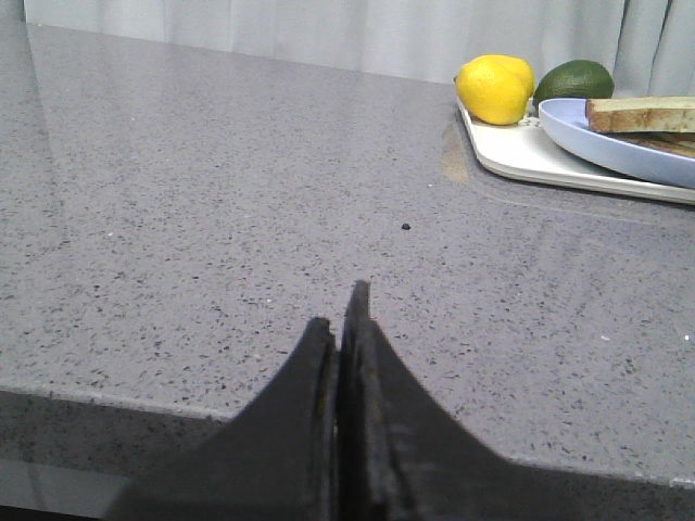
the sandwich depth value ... 44.4 cm
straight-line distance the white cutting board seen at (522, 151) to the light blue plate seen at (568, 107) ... 11.0 cm
